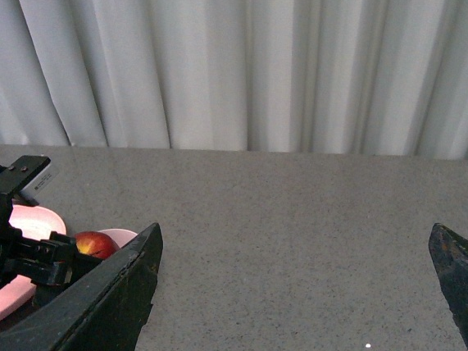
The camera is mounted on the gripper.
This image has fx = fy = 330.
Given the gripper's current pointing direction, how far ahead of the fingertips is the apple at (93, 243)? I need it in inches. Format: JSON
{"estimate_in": 7.6}
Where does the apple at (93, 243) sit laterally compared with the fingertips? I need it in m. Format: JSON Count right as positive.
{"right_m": -0.200}
